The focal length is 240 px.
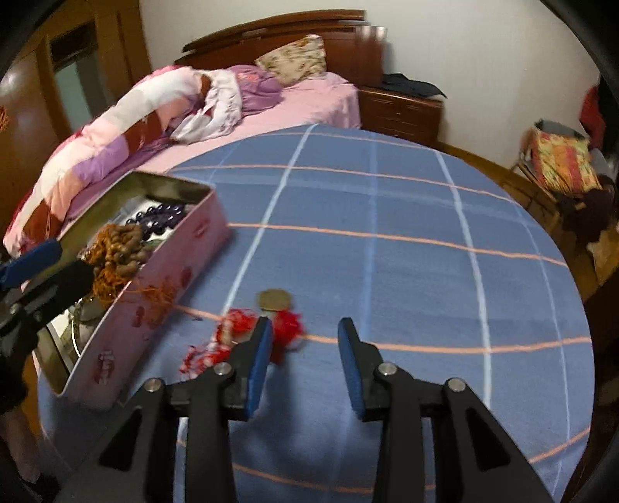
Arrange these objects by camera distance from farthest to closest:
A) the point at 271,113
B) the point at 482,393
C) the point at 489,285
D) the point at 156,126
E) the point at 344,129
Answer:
the point at 271,113, the point at 156,126, the point at 344,129, the point at 489,285, the point at 482,393

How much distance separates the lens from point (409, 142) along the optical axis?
0.280 metres

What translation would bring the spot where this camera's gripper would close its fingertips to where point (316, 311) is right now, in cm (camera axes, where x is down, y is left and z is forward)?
(-0.6, -0.8, 2.3)

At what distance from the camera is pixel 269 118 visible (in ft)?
2.722

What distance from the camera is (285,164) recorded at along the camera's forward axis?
256mm

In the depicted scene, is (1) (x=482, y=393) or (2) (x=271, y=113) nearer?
(1) (x=482, y=393)

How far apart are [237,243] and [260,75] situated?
1116mm

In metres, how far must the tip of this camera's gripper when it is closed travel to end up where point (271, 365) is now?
0.030

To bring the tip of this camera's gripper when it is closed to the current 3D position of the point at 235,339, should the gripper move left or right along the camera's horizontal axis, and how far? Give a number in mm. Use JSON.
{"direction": "left", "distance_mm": 40}

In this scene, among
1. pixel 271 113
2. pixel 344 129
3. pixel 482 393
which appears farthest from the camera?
pixel 271 113

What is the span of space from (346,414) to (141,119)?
3.176ft

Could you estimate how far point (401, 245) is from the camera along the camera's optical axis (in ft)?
0.584

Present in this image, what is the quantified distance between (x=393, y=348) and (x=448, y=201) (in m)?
0.166

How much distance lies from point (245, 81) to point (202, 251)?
1049 mm

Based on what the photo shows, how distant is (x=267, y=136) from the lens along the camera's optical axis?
0.305m

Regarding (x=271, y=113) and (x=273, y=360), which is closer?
(x=273, y=360)

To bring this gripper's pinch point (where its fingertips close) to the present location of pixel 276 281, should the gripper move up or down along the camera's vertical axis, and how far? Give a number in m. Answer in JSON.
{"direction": "up", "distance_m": 0.025}

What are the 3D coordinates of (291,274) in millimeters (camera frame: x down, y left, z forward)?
(7, 8, 172)

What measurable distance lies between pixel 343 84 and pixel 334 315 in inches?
61.71

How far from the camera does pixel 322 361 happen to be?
132 mm

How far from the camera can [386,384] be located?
0.070m

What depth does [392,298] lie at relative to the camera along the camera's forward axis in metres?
0.153

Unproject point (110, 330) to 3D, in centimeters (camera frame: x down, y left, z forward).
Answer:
(4.0, 11.7, 10.6)

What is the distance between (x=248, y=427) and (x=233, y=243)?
14.3 centimetres

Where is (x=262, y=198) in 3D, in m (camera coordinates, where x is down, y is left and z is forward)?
(-0.065, 0.039, 0.226)

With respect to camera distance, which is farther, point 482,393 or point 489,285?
point 489,285

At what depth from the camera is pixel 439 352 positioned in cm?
12.5
